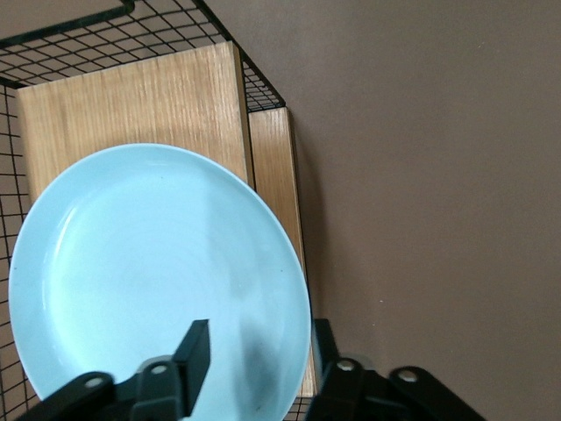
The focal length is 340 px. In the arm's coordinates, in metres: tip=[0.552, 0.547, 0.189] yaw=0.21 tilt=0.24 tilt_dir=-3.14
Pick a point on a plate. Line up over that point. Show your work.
Plate: pixel (146, 240)
Going straight down, the gripper lands at: (269, 322)
Gap right in the image ~ -0.074 m
Gap up in the image ~ 0.042 m
Image right, in the arm's axes = (cos(yaw), sin(yaw)) = (cos(0.21), sin(0.21)) = (0.978, 0.208)
Image up, in the arm's axes = (-sin(yaw), cos(yaw)) = (-0.208, 0.978)
Move = gap right * image right + gap up * image up = -0.074 * (0.978, 0.208) + 0.042 * (-0.208, 0.978) = (-0.081, 0.026) m
Target = tip + move = (0.552, 0.547) + (-0.081, 0.026) = (0.471, 0.573) m
Distance to move = sqrt((-0.081)**2 + 0.026**2) = 0.085 m
Lined up to begin with (within 0.02 m)? 0.085 >= 0.02, so no
